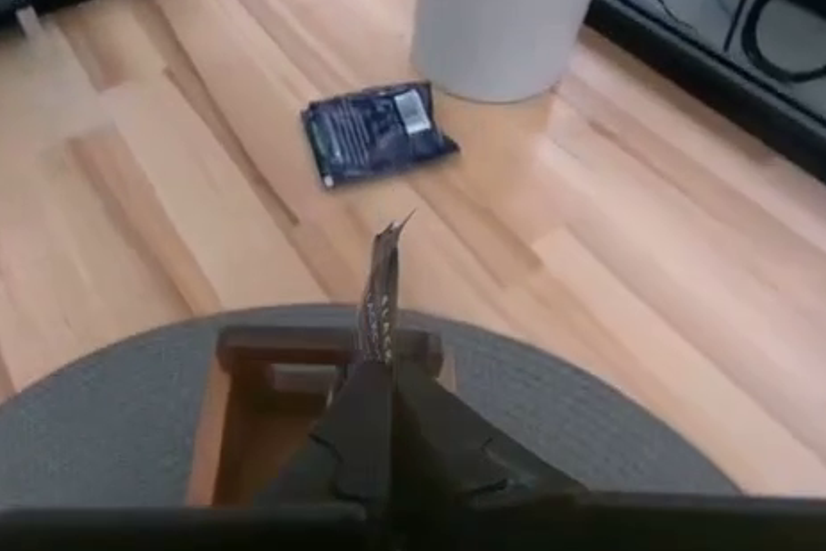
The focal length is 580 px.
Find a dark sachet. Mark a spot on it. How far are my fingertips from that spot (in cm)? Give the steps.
Where the fingertips would meet: pixel (388, 388), depth ≈ 10.9 cm
Dark sachet: pixel (373, 131), depth ≈ 30.8 cm
Ahead = object depth - fingertip depth = 30.8 - 10.9 = 19.9 cm
Right of the fingertips ≈ 1.2 cm
Down from the fingertips ≈ -10.3 cm
Distance = √(ahead² + right² + down²) = √(19.9² + 1.2² + (-10.3)²) = 22.4 cm
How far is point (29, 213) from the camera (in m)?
0.294
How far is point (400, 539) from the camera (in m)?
0.087
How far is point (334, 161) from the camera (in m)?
0.302
